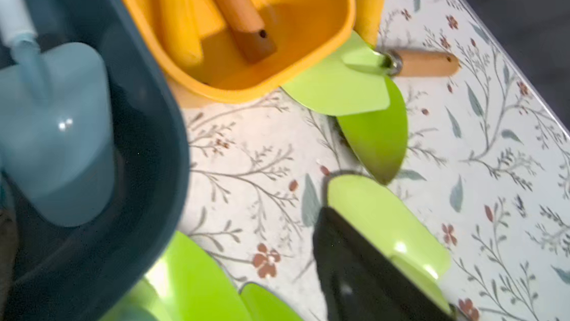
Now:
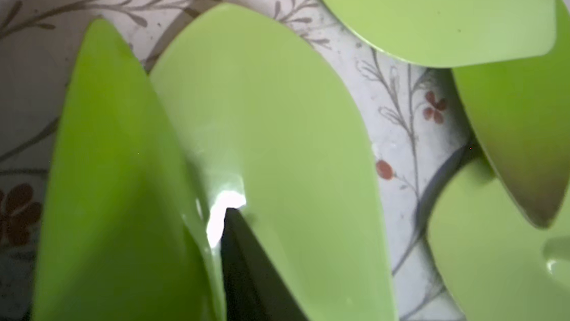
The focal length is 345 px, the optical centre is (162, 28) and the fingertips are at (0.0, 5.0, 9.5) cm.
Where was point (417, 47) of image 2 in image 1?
[325, 106]
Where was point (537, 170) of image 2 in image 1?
[383, 161]
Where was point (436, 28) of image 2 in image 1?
[332, 98]
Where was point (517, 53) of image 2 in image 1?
[372, 107]
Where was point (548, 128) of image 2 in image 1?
[387, 142]
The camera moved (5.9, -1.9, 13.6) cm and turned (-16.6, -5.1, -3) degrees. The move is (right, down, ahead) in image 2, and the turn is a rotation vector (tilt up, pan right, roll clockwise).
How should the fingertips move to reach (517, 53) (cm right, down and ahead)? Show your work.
Match in image 1: (372, 107)
Lens distortion: small
With the camera's turn undone = (372, 107) rotated by (16.6, 5.1, 3) degrees = (408, 19)
Disparity in x = 408 - 517 = -109 px
Pixels from centre = 408 - 162 = 246 px
Depth = (focal length * move right - pixels from centre * move ahead) / disparity = (345 * 5.9 - 246 * 13.6) / (-109) = (2035.5 - 3345.6) / (-109) = -1310.1 / (-109) = 12.0 cm
Right of the camera = (x - centre x) * depth / focal length = (517 - 162) * 12.0 / 345 = 12.3 cm
Down from the camera = (y - centre y) * depth / focal length = (53 - 28) * 12.0 / 345 = 0.9 cm
Offset = (right, down, depth) - fingertips = (12.3, 0.9, 12.0) - (0.0, 5.0, 9.5) = (12.3, -4.1, 2.5) cm
Would closing now pinch that exact spot? no
